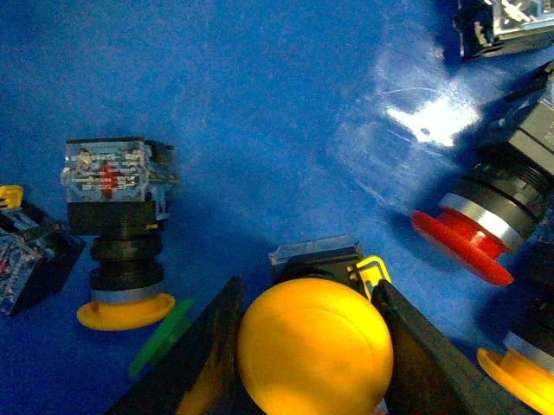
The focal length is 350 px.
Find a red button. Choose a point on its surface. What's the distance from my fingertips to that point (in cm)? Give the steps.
Where the fingertips would meet: at (306, 285), depth ~ 10.2 cm
Red button: at (463, 246), depth ~ 11.0 cm
Ahead = object depth - fingertip depth = 11.0 - 10.2 = 0.8 cm
Right of the fingertips ~ 5.1 cm
Down from the fingertips ~ -1.0 cm
Distance = sqrt(ahead**2 + right**2 + down**2) = sqrt(0.8**2 + 5.1**2 + (-1.0)**2) = 5.3 cm
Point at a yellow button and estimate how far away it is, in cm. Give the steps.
Pixel: (313, 350)
Edges: (237, 346), (392, 346)
Apparent size = 392 - 237 = 155 px
True size ~ 3.6 cm
Distance = focal length * true size / apparent size = 350 * 3.6 / 155 = 8.1 cm
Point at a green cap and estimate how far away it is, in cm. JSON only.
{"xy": [160, 338], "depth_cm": 14.4}
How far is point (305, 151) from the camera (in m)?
0.149
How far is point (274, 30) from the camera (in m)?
0.148
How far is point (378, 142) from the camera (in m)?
0.144
